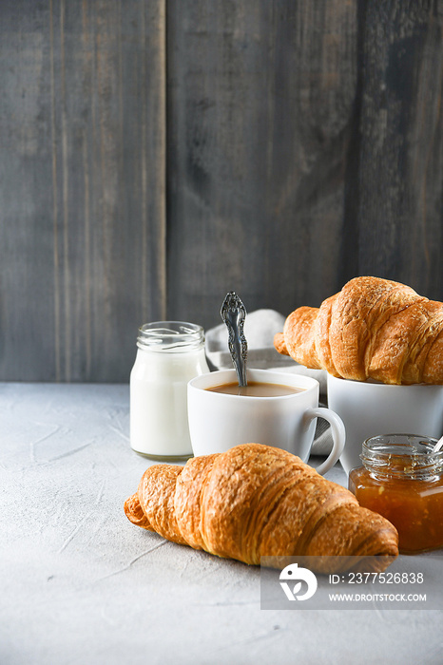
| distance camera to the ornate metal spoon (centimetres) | 68.0 |
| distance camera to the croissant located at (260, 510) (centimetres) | 53.4 |
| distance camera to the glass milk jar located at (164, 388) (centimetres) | 71.0 |
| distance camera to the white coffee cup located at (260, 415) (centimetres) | 61.1 |
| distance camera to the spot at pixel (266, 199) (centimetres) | 94.1 |
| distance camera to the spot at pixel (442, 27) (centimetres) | 89.4 |
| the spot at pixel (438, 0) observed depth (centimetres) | 89.2 |
